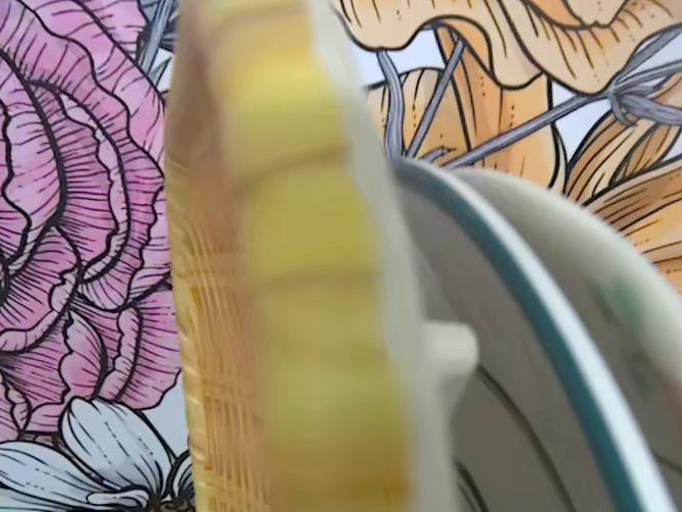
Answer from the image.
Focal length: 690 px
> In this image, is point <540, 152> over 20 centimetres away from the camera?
yes
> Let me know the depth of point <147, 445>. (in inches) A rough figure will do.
14 inches
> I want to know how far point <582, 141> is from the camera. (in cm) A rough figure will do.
32 centimetres
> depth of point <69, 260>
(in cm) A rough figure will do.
32 centimetres
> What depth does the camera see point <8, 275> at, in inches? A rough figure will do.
13 inches
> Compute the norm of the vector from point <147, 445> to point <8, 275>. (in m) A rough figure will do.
0.10 metres
